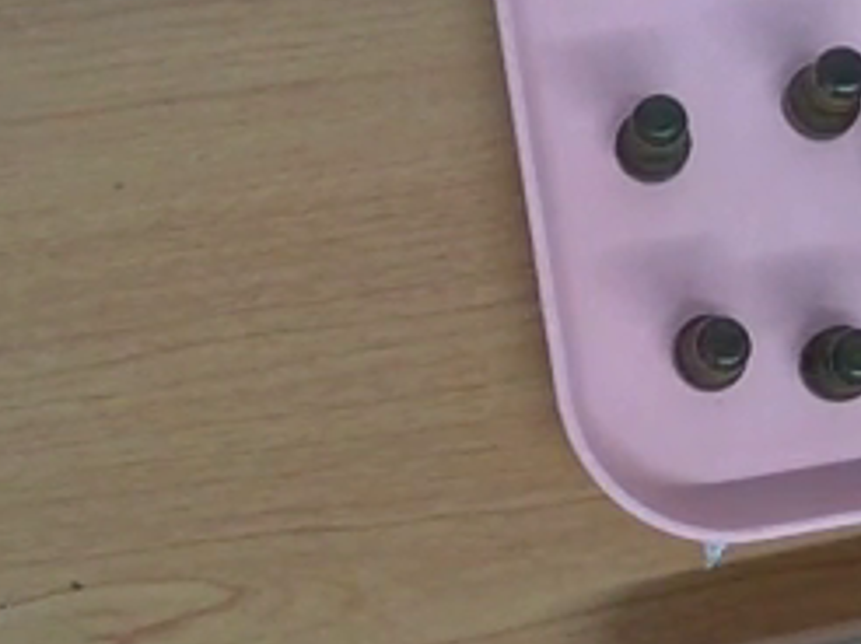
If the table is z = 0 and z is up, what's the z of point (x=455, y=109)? It's 0 cm up.
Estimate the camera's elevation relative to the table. The camera is at 28 cm.
